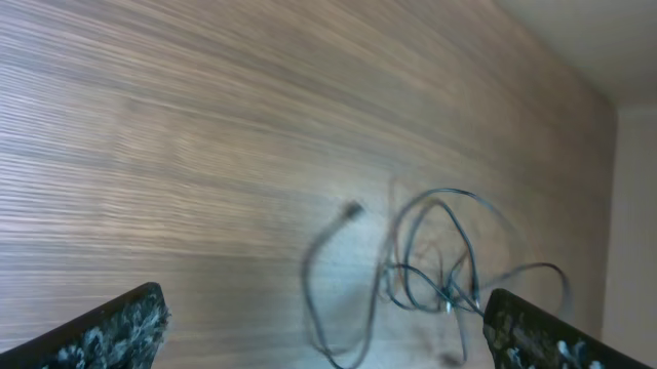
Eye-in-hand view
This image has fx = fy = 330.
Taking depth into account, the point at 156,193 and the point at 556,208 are 63.6 cm apart.
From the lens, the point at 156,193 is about 23.7 cm away.
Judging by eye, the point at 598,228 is 69.8 cm from the camera.
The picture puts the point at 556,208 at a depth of 58.7 cm.
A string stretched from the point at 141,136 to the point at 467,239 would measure 39.2 cm.
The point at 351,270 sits 33.4 cm from the camera.
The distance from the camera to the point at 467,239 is 44.0 cm.
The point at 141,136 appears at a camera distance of 23.1 cm.
